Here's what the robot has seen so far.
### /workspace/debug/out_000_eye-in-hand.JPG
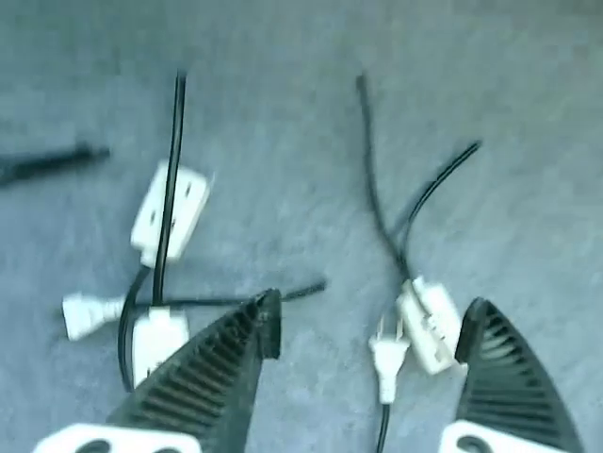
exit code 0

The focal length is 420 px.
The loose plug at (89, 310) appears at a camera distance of 25.7 centimetres.
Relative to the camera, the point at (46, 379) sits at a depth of 26.1 centimetres.
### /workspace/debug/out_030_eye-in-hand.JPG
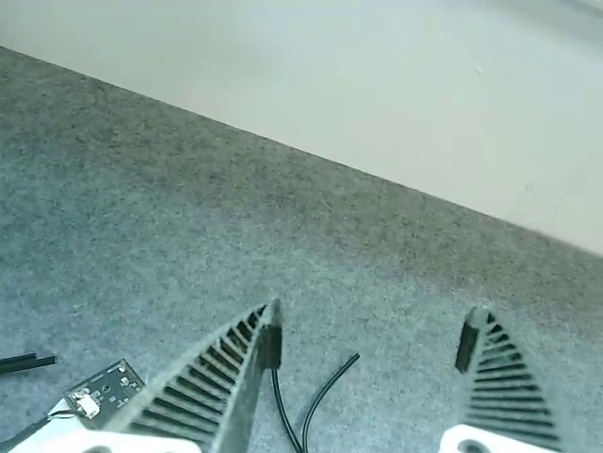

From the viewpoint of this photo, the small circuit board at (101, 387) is 30.0 centimetres away.
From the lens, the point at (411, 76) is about 34.3 centimetres away.
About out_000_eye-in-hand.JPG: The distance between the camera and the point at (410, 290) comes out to 26.2 centimetres.
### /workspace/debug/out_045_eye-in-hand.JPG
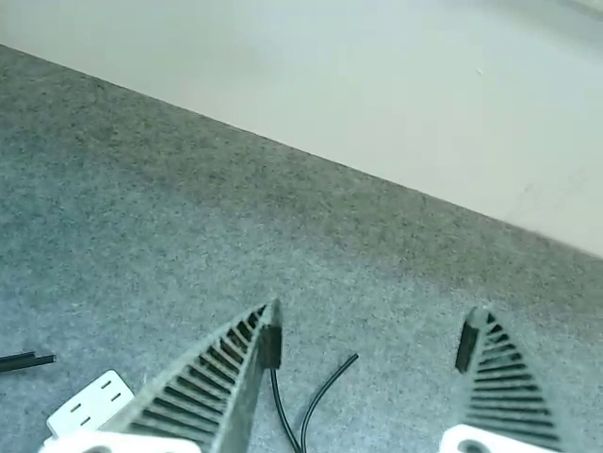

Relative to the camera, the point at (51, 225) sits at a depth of 35.0 centimetres.
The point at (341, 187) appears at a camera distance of 42.2 centimetres.
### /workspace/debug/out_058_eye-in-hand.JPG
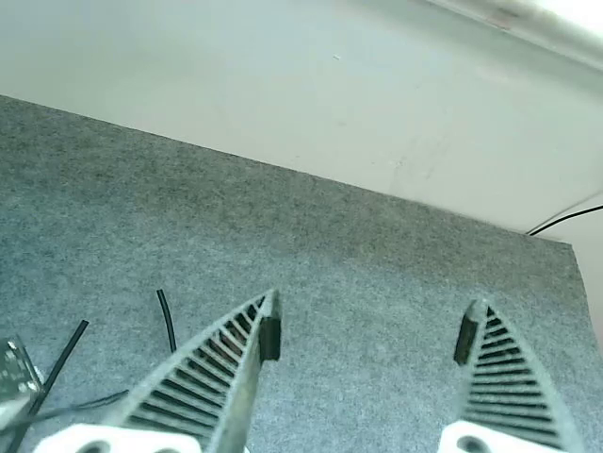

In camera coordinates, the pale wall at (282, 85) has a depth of 38.7 centimetres.
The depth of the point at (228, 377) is 9.5 centimetres.
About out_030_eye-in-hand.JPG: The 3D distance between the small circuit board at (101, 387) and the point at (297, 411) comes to 14.2 centimetres.
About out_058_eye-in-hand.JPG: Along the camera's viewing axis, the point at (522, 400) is 8.5 centimetres out.
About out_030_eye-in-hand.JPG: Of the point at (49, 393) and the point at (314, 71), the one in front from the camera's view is the point at (49, 393).
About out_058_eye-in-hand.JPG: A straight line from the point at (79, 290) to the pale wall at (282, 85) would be 24.7 centimetres long.
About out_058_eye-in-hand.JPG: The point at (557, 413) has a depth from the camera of 8.0 centimetres.
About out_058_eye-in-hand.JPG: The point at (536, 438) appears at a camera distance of 7.7 centimetres.
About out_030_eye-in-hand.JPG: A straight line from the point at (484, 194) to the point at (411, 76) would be 15.6 centimetres long.
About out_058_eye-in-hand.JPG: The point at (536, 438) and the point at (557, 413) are 0.7 centimetres apart.
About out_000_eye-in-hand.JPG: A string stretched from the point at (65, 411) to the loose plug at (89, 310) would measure 6.6 centimetres.
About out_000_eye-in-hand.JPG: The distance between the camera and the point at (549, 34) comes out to 25.8 centimetres.
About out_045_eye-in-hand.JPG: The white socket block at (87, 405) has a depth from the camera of 28.9 centimetres.
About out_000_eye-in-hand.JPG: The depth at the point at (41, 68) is 25.6 centimetres.
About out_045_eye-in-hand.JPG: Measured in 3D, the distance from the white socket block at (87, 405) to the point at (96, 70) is 31.7 centimetres.
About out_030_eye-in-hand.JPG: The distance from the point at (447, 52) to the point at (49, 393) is 37.6 centimetres.
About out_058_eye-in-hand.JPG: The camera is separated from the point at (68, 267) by 35.9 centimetres.
